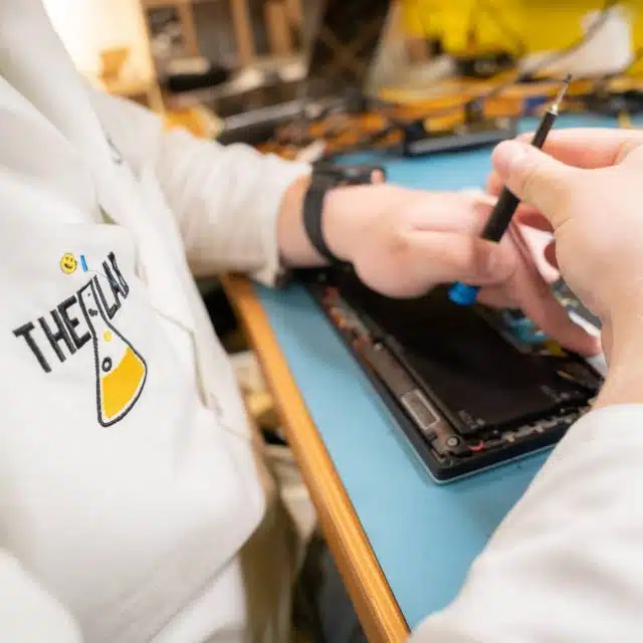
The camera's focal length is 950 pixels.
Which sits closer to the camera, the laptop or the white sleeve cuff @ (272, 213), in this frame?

The laptop

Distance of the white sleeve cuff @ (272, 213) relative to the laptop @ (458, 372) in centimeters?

Approximately 28.7cm

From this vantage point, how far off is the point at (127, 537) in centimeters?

Approximately 63.2cm

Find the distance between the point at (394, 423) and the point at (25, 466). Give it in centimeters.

Approximately 28.0cm

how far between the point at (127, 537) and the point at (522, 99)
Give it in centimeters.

Approximately 87.8cm

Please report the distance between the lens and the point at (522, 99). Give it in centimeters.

Approximately 127.9cm

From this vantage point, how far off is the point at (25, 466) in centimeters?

Approximately 59.2cm

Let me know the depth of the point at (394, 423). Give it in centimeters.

Approximately 73.7cm

